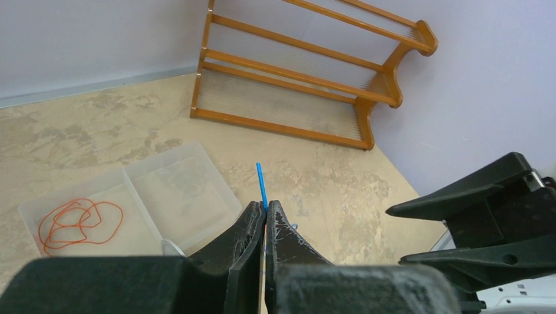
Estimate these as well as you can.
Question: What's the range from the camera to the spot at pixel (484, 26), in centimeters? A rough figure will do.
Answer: Somewhere near 60 cm.

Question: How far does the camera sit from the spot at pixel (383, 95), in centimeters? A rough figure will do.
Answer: 71 cm.

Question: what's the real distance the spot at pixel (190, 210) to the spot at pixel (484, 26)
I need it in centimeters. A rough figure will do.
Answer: About 72 cm.

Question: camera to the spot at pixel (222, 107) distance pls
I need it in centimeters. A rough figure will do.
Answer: About 71 cm.

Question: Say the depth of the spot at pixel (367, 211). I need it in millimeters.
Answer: 697 mm, roughly.

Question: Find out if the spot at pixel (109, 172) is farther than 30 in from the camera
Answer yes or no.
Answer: No

